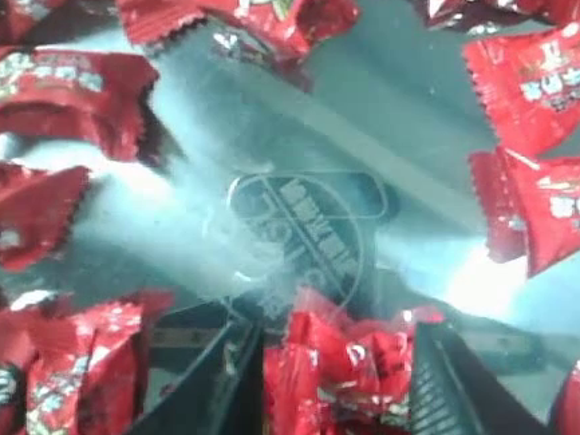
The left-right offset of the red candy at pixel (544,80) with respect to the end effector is 0.045 m right.
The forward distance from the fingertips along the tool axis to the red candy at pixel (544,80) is 0.043 m.
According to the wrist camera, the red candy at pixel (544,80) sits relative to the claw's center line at 0.044 m up.
